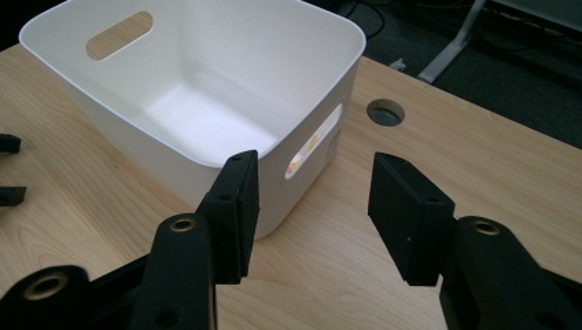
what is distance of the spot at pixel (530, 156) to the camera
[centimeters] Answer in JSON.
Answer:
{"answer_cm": 35.0}
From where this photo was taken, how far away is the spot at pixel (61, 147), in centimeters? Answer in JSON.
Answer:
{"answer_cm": 36.8}
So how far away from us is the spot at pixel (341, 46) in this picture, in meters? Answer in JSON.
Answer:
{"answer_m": 0.269}
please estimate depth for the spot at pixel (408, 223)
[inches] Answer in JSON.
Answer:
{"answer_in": 3.0}
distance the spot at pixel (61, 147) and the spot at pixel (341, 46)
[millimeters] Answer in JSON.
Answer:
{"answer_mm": 356}
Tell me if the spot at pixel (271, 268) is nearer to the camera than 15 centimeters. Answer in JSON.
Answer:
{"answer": false}
